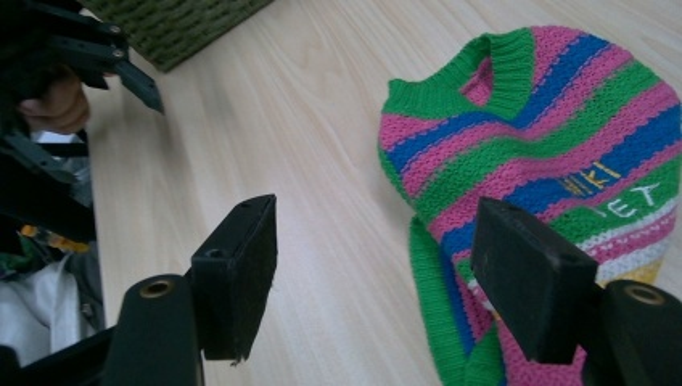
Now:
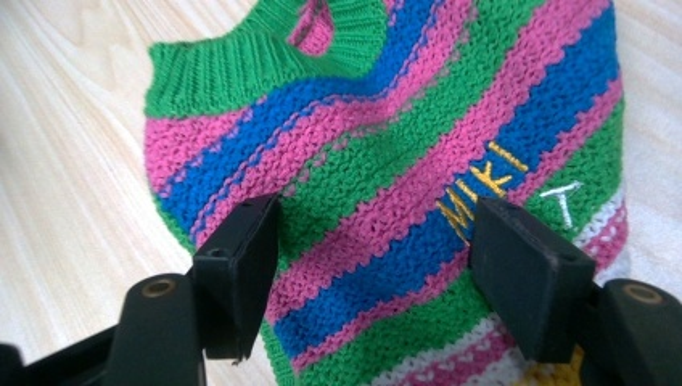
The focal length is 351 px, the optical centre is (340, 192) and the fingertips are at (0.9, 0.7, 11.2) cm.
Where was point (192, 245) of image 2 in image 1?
[400, 180]
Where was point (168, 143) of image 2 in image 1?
[396, 126]
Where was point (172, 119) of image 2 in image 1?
[401, 116]
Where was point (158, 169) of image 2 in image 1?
[388, 138]
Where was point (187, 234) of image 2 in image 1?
[398, 173]
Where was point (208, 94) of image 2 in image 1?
[423, 108]
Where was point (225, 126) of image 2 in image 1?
[430, 125]
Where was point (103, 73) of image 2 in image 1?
[318, 87]
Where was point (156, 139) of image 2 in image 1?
[390, 123]
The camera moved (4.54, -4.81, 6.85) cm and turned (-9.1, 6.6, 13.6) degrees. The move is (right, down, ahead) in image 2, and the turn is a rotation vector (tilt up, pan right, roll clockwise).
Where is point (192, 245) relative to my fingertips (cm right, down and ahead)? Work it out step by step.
In image 1: (400, 180)
Lens distortion: small
With the camera's turn undone = (400, 180) rotated by (9.1, -6.6, -13.6) degrees = (349, 115)
Disparity in x = 349 − 192 = 157 px
Pixels from centre = 349 − 340 = 9 px
Depth = (focal length × move right − pixels from centre × move ahead) ÷ disparity = (351 × 4.54 − 9 × 6.85) ÷ 157 = (1593.54 − 61.65) ÷ 157 = 1531.89 ÷ 157 = 9.8 cm
Right of the camera = (x − centre x) × depth ÷ focal length = (192 − 340) × 9.8 ÷ 351 = -4.1 cm
Down from the camera = (y − centre y) × depth ÷ focal length = (245 − 192) × 9.8 ÷ 351 = 1.5 cm
Offset = (right, down, depth) − fingertips = (-4.1, 1.5, 9.8) − (0.9, 0.7, 11.2) = (-5.0, 0.8, -1.4) cm
Would the fingertips close on that exact spot? no
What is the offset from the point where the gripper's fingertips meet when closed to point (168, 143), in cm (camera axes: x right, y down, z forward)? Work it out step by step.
In image 1: (396, 126)
Lens distortion: small
With the camera's turn undone = (396, 126) rotated by (9.1, -6.6, -13.6) degrees = (333, 60)
Disparity in x = 333 − 168 = 165 px
Pixels from centre = 333 − 340 = -7 px
Depth = (focal length × move right − pixels from centre × move ahead) ÷ disparity = (351 × 4.54 − (-7) × 6.85) ÷ 165 = (1593.54 − (-47.95)) ÷ 165 = 1641.49 ÷ 165 = 9.9 cm
Right of the camera = (x − centre x) × depth ÷ focal length = (168 − 340) × 9.9 ÷ 351 = -4.9 cm
Down from the camera = (y − centre y) × depth ÷ focal length = (143 − 192) × 9.9 ÷ 351 = -1.4 cm
Offset = (right, down, depth) − fingertips = (-4.9, -1.4, 9.9) − (0.9, 0.7, 11.2) = (-5.8, -2.1, -1.3) cm
Would the fingertips close on that exact spot? no
